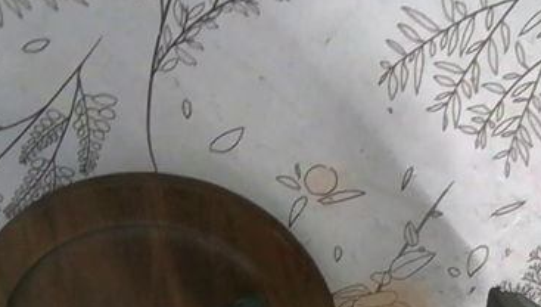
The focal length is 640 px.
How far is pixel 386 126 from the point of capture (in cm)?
14.7

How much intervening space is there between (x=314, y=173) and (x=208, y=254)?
0.03 metres

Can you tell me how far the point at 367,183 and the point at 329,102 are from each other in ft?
0.07

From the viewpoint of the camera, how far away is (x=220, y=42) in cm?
14.7

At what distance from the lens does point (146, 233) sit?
0.494 ft

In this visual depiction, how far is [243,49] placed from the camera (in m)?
0.15

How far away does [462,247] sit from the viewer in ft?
0.50

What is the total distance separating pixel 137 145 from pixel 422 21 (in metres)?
0.07

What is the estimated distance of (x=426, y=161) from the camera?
14.8 centimetres

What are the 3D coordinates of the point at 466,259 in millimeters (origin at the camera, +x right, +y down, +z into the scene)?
(49, 26, 152)

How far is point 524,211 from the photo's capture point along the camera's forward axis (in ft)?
0.49

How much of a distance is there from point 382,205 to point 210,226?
41 mm

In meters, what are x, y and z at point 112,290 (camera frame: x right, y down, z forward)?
(-0.036, 0.032, 0.154)

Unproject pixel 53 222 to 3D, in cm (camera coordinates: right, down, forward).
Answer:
(-4.8, 1.6, 15.4)

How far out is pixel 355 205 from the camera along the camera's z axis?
0.15 meters

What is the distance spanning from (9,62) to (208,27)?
0.143 feet

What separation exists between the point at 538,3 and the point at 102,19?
0.315ft

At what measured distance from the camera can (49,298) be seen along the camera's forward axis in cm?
15.6
